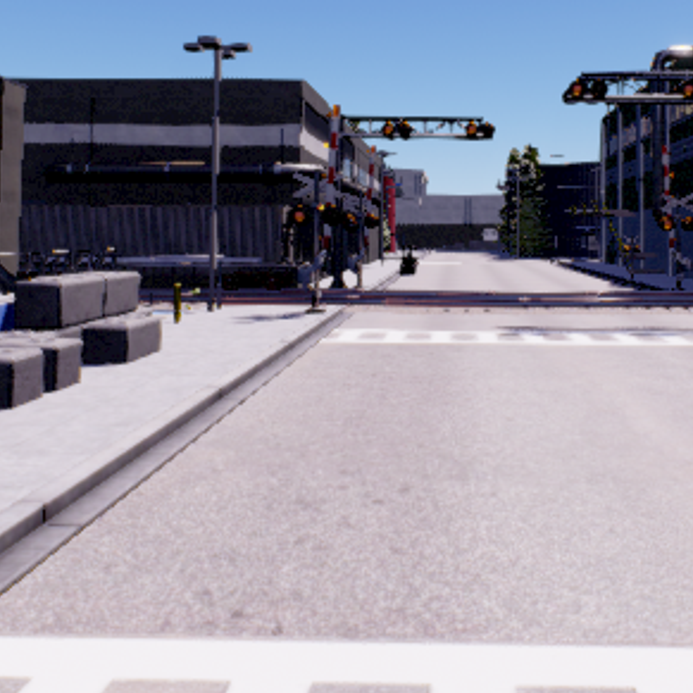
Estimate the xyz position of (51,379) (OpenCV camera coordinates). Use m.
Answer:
(-5.17, 0.41, 14.83)

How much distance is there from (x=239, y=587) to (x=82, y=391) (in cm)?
836

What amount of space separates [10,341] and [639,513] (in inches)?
455

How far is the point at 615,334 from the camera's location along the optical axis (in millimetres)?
23585

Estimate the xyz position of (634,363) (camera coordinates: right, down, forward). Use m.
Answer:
(7.10, 0.35, 18.43)

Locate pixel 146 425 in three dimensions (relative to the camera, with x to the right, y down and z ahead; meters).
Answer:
(-2.86, 1.01, 12.20)

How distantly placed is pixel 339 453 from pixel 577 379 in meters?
7.15

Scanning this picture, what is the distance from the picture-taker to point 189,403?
13.6 m

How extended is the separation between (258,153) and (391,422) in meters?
29.1

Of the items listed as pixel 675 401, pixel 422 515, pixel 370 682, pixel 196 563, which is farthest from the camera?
pixel 675 401

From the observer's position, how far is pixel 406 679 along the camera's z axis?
19.6 feet

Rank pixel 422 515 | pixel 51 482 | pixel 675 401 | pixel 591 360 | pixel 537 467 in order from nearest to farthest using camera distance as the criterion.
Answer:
pixel 422 515, pixel 51 482, pixel 537 467, pixel 675 401, pixel 591 360

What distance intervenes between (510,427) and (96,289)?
10334 mm

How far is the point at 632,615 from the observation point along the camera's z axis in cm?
665

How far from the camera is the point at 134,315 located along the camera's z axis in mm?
19106

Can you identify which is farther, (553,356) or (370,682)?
(553,356)

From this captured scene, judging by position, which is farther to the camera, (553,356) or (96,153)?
(96,153)

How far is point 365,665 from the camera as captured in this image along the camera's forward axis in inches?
243

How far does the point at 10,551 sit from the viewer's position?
8.34 m

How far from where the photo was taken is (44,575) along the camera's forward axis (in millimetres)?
7954

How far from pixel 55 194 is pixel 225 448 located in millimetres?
33656

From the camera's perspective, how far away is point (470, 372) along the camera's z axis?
57.6 ft

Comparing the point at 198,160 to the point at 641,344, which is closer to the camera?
the point at 641,344
